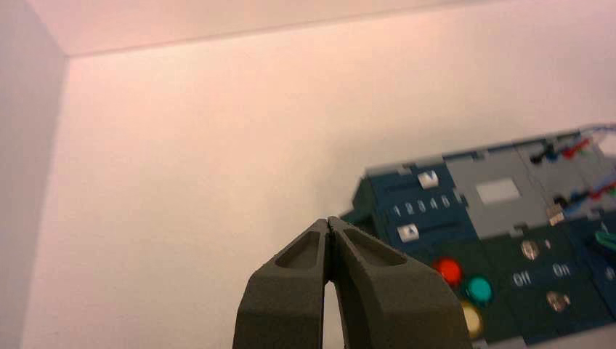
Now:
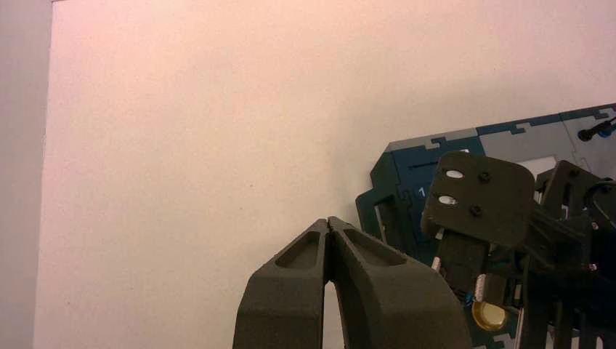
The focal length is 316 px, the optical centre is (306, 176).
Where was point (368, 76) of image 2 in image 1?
[346, 114]
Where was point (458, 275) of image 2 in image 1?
moved
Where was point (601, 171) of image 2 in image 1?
[552, 189]
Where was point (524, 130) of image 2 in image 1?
[483, 156]
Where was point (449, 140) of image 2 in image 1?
[419, 165]
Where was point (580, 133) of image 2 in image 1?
[531, 158]
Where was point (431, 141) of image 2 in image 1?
[403, 166]
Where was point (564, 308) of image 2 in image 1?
moved
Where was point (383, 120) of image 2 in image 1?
[361, 152]
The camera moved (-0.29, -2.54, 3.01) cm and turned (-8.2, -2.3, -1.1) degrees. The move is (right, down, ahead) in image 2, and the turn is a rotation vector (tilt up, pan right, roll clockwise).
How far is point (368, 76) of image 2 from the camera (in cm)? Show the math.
Same point in image 1: (346, 114)
Lens distortion: small
With the camera's turn undone = (346, 114) rotated by (8.2, 2.3, 1.1) degrees = (363, 66)
Parallax in y = 66 − 76 = -10 px
Pixels from centre = 66 − 176 = -110 px
Depth = (focal length × move down − pixels from centre × move ahead) / parallax = (316 × (-2.54) − (-110) × 3.01) / (-10) = (-802.64 − (-331.1)) / (-10) = -471.54 / (-10) = 47.2 cm
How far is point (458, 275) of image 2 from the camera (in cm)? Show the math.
Same point in image 1: it moved, so can't triangulate
Estimated depth ≈ 15.5 cm
